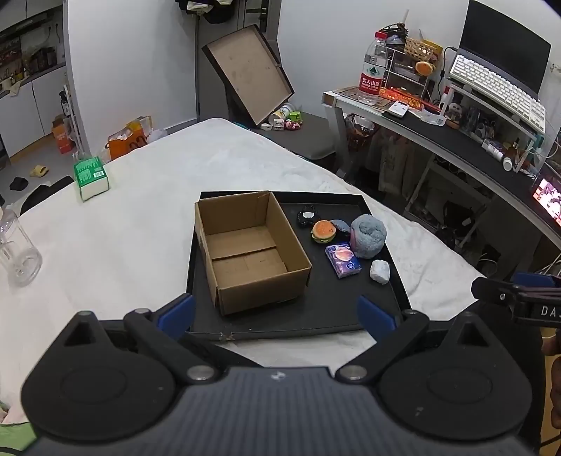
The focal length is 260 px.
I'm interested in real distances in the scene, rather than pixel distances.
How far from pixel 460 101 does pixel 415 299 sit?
721 mm

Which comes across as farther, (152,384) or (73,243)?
(73,243)

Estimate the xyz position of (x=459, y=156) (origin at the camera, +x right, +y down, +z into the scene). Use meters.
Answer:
(0.444, -0.190, 0.503)

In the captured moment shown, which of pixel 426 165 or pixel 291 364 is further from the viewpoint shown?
pixel 426 165

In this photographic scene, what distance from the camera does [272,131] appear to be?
1.016 metres

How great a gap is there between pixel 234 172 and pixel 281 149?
0.638ft

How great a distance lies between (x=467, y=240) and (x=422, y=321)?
1.046m

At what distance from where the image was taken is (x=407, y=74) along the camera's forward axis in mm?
713

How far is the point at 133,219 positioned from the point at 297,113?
0.846 metres

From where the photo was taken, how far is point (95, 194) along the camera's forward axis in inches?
24.86

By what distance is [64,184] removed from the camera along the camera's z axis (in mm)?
1002

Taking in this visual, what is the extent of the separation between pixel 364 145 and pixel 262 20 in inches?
36.47

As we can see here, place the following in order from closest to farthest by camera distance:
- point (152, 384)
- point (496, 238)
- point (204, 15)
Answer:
point (152, 384) < point (496, 238) < point (204, 15)

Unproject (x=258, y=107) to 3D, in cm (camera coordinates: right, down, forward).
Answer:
(-7.8, -53.2, 100.4)

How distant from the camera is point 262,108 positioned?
101.8 cm

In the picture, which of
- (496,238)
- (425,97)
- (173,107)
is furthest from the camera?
(173,107)

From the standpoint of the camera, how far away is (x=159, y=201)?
0.624 m

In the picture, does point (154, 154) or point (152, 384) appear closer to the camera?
point (152, 384)

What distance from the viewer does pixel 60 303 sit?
0.390 metres

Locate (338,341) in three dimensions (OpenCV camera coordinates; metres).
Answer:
(0.106, 0.186, 0.419)

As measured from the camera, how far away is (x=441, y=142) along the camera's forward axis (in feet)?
1.780

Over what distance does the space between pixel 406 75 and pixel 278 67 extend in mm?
621

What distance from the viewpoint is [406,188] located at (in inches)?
36.83
